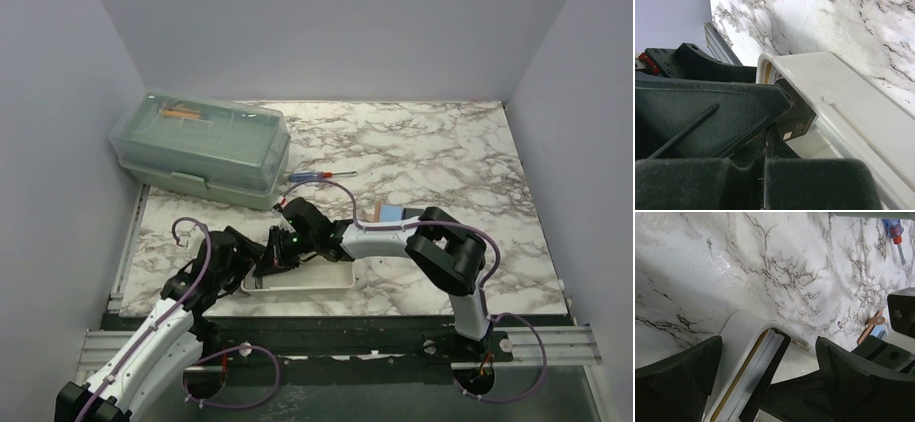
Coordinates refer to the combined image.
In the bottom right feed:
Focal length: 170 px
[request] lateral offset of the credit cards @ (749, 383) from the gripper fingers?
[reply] left: 0.6 in
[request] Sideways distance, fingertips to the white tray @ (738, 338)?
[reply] left: 1.0 in
